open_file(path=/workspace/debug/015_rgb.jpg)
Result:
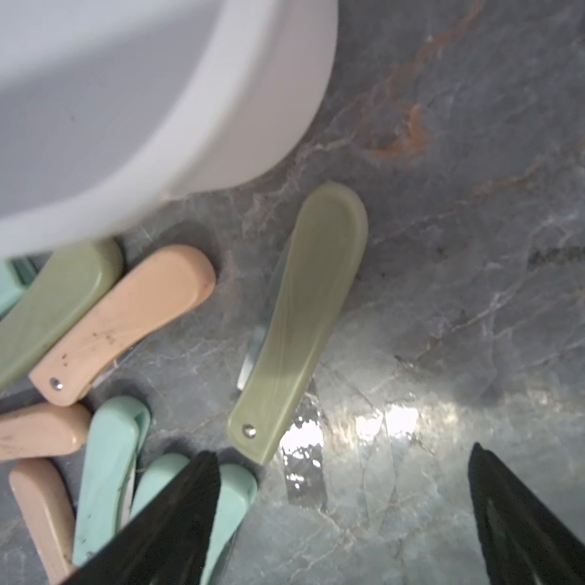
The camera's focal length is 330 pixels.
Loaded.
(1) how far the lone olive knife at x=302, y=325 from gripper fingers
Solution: About 0.045 metres from the lone olive knife at x=302, y=325.
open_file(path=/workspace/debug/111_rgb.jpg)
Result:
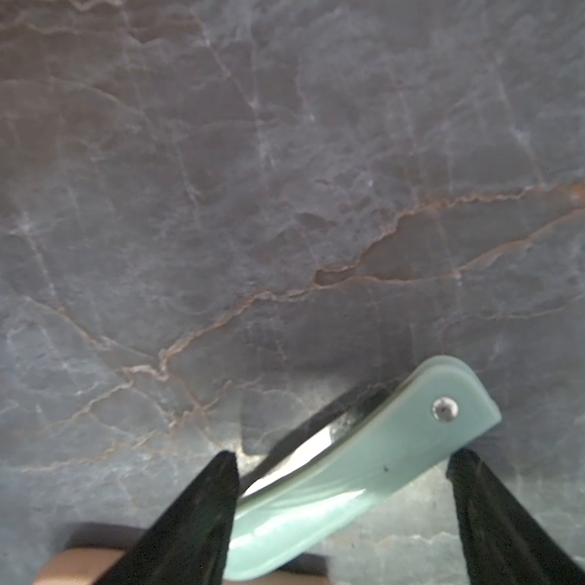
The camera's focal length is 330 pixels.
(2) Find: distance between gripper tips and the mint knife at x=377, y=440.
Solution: It measures 0.017 metres.
